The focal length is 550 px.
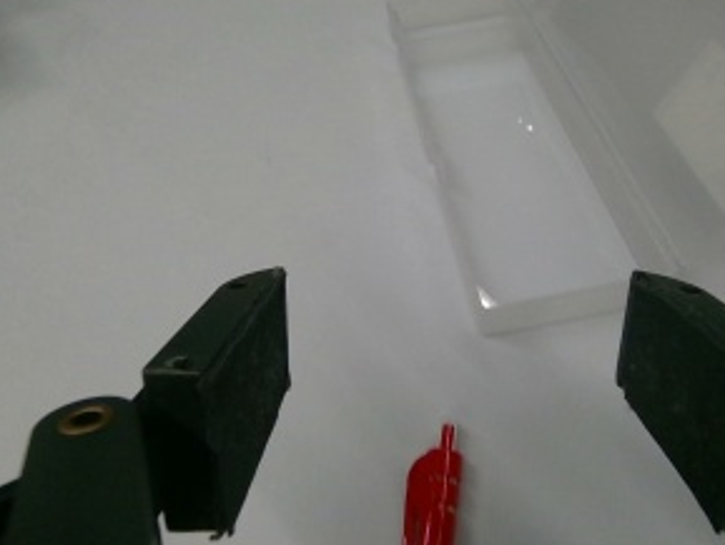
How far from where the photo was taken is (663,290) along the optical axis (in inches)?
3.42

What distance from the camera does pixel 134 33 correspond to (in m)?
0.36

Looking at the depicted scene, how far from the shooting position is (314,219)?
0.24 m

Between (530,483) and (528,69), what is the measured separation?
0.21m

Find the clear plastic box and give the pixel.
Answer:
(573, 151)

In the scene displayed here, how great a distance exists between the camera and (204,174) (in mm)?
271

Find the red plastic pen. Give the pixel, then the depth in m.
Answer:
(435,496), 0.162 m

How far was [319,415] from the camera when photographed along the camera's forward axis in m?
0.19

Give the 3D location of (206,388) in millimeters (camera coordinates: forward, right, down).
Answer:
(69, -19, 14)

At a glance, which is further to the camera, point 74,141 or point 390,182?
point 74,141

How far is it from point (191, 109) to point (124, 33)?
108 millimetres

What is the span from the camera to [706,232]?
0.669ft

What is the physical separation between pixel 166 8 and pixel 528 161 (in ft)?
0.91

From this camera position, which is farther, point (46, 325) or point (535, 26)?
point (535, 26)

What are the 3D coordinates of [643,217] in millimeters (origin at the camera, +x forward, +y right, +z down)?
(218, 117, -23)

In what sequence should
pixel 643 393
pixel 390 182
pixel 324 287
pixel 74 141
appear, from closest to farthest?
1. pixel 643 393
2. pixel 324 287
3. pixel 390 182
4. pixel 74 141

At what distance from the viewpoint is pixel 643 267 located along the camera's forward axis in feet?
0.67

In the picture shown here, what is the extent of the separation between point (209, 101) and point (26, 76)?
133 millimetres

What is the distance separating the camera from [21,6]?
1.333ft
